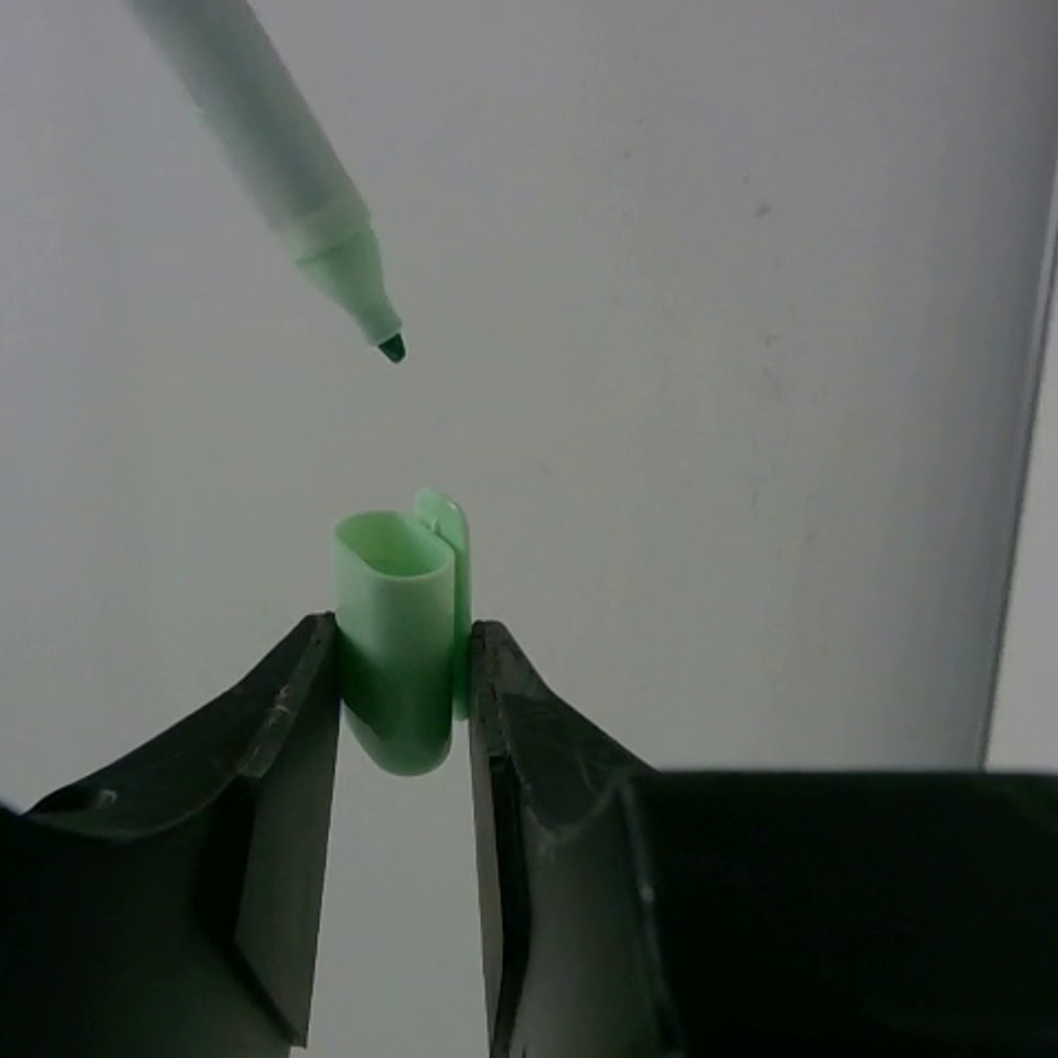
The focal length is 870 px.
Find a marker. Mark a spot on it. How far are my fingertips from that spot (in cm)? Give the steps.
Where the fingertips would meet: pixel (404, 635), depth ≈ 14.9 cm
Marker: pixel (214, 42), depth ≈ 12.7 cm
Forward = object depth - fingertip depth = 12.7 - 14.9 = -2.2 cm
Right of the fingertips ≈ -2.7 cm
Down from the fingertips ≈ -9.0 cm
Straight-line distance = sqrt(forward^2 + right^2 + down^2) = sqrt((-2.2)^2 + (-2.7)^2 + (-9.0)^2) = 9.7 cm
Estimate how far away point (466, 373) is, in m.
0.568
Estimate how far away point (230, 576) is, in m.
0.614
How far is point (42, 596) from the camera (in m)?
0.638
